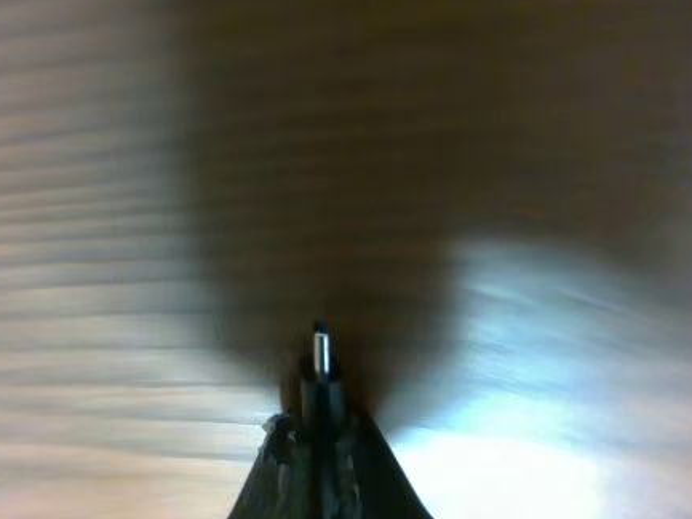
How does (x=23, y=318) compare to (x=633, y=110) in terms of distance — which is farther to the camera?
(x=23, y=318)

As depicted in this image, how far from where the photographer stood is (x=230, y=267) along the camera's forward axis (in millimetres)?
82

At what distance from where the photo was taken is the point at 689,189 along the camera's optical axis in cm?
7.0

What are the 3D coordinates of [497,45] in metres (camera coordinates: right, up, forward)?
(0.018, 0.026, 0.065)

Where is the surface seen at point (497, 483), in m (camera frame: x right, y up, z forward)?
(0.028, -0.041, 0.097)

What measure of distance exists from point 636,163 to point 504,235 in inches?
0.73

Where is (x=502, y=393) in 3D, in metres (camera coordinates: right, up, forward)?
(0.026, -0.022, 0.088)

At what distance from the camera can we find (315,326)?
8.6cm

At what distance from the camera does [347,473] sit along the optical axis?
77 millimetres

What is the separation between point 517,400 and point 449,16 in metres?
0.061

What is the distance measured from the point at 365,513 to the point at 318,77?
0.183 ft

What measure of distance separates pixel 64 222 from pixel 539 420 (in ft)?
0.282

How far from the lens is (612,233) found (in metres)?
0.074

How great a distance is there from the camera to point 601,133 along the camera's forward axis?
2.69 inches

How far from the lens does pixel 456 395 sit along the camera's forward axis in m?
0.089

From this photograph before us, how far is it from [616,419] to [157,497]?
0.303 ft

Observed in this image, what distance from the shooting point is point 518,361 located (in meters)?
0.085

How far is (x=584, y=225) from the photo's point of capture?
7.4 centimetres

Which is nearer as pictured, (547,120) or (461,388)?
(547,120)

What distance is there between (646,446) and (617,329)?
0.98 inches

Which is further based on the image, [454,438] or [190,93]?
[454,438]
